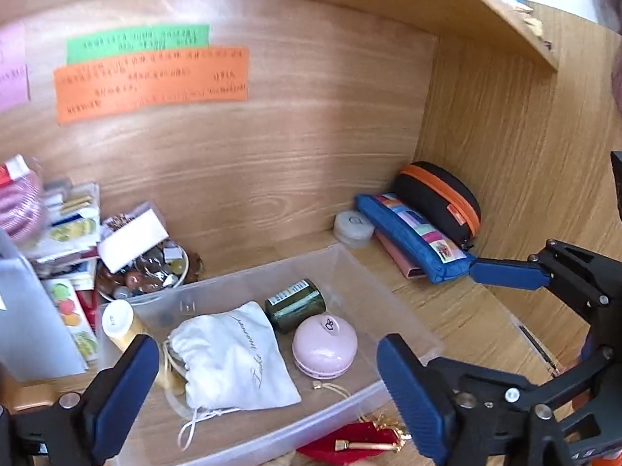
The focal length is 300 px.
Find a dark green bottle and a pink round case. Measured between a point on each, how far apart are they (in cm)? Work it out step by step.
Dark green bottle: pixel (296, 305), depth: about 29.4 cm
Pink round case: pixel (325, 344), depth: about 25.8 cm
Offset in the image plane: about 3.9 cm
Depth offset = 29.4 - 25.8 = 3.6 cm
Straight-line distance = sqrt(offset in the image plane^2 + depth offset^2) = sqrt(3.9^2 + 3.6^2) = 5.3 cm
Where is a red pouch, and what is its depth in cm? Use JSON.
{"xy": [348, 445], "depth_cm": 18.7}
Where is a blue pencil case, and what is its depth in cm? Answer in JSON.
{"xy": [411, 238], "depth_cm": 38.3}
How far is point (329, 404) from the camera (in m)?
0.255
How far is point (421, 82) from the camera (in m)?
0.386
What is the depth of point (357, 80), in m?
0.348
